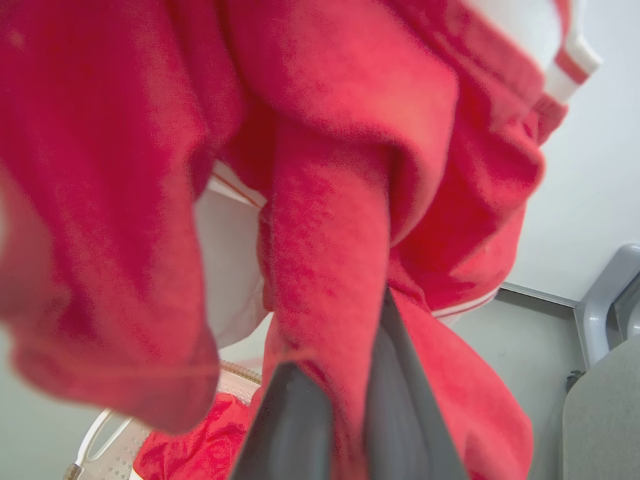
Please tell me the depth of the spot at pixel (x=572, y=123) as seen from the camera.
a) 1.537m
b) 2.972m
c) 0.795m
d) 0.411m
d
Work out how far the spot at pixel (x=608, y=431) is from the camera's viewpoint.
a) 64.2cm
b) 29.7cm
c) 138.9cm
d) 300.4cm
b
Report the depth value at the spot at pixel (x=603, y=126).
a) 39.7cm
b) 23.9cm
a
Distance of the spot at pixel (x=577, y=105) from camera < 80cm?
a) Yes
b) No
a
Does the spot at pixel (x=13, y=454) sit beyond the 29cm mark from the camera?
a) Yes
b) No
a
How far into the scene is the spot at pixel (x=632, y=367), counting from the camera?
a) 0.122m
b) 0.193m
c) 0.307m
c
